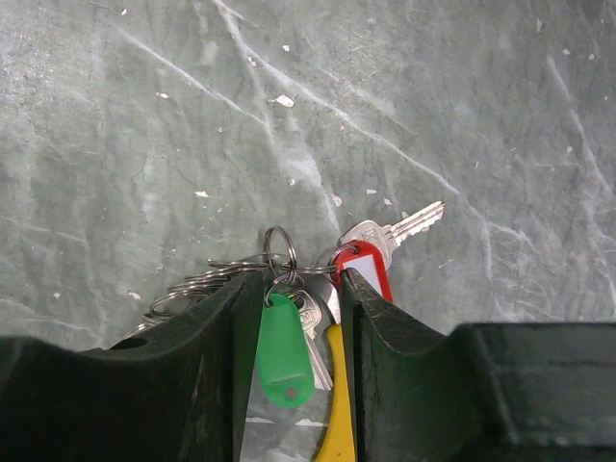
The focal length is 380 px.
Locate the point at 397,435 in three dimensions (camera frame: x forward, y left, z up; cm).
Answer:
(6.5, -1.4, -3.6)

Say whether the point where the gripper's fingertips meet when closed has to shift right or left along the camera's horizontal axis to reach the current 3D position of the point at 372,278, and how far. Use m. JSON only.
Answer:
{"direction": "right", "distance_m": 0.028}

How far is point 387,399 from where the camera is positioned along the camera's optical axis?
61 mm

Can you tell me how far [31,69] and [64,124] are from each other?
2.0 cm

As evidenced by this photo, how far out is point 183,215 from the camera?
14.6 cm

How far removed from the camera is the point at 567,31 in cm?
17.9

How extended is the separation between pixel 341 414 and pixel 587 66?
0.207 meters

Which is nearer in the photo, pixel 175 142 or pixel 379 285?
pixel 175 142

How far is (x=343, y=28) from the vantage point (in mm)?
151

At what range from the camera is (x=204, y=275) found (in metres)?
0.152

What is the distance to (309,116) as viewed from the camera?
153 mm

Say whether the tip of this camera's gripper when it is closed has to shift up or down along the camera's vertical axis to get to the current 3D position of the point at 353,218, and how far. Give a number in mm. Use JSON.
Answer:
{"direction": "up", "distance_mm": 21}

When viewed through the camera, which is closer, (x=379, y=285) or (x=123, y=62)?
(x=123, y=62)

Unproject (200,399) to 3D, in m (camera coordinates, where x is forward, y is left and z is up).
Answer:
(0.070, 0.021, -0.032)

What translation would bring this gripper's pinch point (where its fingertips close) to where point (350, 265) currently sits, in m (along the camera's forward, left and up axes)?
(0.014, -0.018, 0.001)

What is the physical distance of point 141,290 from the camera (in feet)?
0.481

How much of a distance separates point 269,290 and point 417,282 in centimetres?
7.0

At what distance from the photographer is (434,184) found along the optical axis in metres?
0.173

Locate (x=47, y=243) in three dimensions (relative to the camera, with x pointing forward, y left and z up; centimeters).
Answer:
(13.6, 9.7, -0.5)

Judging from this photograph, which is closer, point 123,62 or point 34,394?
point 34,394

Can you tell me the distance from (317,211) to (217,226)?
42mm

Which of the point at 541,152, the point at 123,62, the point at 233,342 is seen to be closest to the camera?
the point at 233,342

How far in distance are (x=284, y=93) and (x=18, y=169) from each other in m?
0.098

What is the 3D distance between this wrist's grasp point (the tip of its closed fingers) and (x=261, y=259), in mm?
21

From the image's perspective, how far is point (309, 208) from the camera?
15.9 cm

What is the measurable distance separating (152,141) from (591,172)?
0.698ft

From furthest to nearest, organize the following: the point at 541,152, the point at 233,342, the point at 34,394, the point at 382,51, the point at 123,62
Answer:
the point at 541,152 → the point at 382,51 → the point at 123,62 → the point at 233,342 → the point at 34,394
